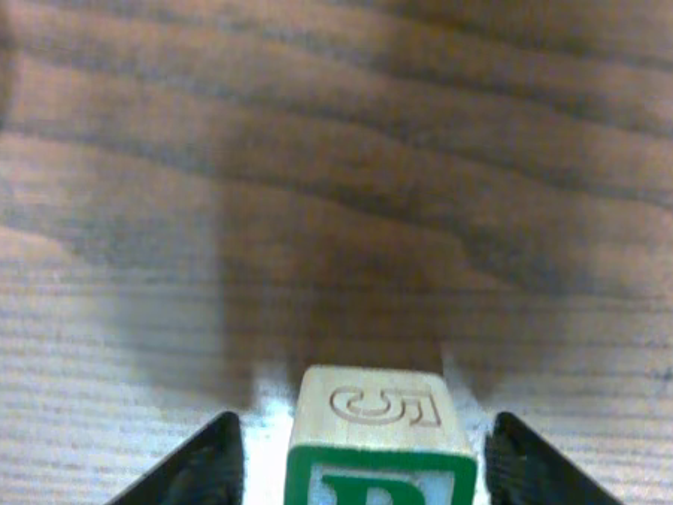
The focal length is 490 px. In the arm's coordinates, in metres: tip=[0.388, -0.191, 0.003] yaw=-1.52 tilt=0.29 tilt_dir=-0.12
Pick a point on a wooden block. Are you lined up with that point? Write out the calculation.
Wooden block: pixel (382, 465)
Spot straight below the gripper: (356, 441)
Error right in the picture ≈ 0.003 m
Error up in the picture ≈ 0.007 m (measured in the arm's xy plane; from this camera angle, the point appears below the landing spot)
Picture right, in the arm's axes = (cos(yaw), sin(yaw)) = (cos(-1.52), sin(-1.52)) = (0.051, -0.999)
Picture up, in the arm's axes = (-sin(yaw), cos(yaw)) = (0.999, 0.051)
Move = error right * picture right + error up * picture up = 0.003 * (0.051, -0.999) + 0.007 * (0.999, 0.051) = (0.007, -0.003) m
New position = tip + move = (0.388, -0.191) + (0.007, -0.003) = (0.395, -0.194) m
Length of the move = sqrt(0.007^2 + (-0.003)^2) = 0.008 m
Lined up (within 0.02 m)? 0.008 < 0.02, so yes
